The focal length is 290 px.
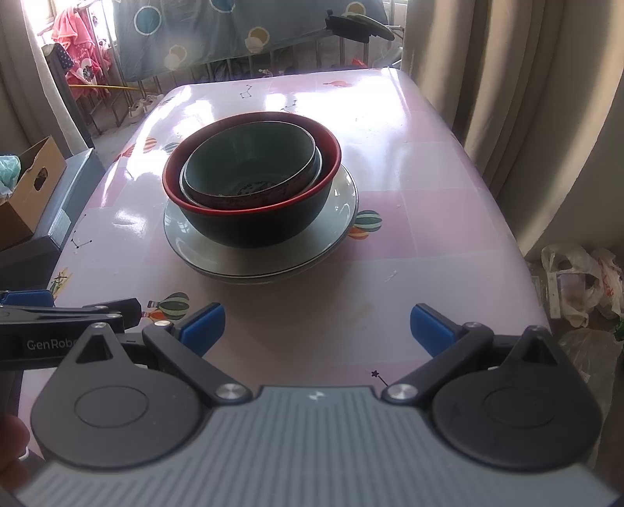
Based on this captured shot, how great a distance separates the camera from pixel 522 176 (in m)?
0.77

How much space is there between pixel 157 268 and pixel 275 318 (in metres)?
0.15

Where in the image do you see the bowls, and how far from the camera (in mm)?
(250,168), 275 mm

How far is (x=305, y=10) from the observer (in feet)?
4.22

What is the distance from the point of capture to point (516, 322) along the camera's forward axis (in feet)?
0.77

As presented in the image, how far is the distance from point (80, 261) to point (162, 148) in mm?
239

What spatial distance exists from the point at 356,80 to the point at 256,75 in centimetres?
136.5

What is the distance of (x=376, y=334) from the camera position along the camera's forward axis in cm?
24.1

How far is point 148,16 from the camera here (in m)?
1.23

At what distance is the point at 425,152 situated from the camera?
38.9 centimetres

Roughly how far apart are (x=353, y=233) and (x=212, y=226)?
152 mm

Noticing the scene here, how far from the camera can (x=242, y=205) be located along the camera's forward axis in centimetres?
20.7

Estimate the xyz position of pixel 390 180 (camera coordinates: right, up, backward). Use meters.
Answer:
(0.092, 0.075, -0.355)

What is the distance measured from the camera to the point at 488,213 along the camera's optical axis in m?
0.32

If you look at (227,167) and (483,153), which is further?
(483,153)

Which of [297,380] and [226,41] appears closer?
[297,380]

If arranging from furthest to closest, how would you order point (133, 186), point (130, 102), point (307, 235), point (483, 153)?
point (130, 102)
point (483, 153)
point (133, 186)
point (307, 235)

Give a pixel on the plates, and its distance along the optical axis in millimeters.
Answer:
(343, 195), 285 millimeters

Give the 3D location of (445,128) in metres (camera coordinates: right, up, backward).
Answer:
(0.212, 0.185, -0.432)
